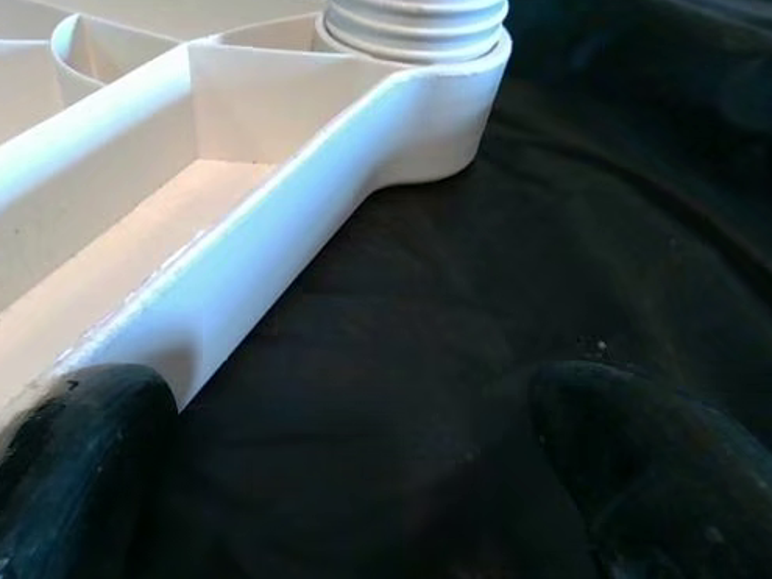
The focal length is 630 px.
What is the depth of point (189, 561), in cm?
9.6
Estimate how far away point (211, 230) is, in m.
0.102
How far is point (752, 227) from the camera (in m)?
0.164
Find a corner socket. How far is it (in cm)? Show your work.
Position in the image: (420, 55)
Edge pixels: (325, 12), (506, 12)
Span in the image = 506 - 325 = 181 px
True span ≈ 4.7 cm
Distance from the camera = focal length × true span / span in the image = 630 × 4.7 / 181 = 16.4 cm
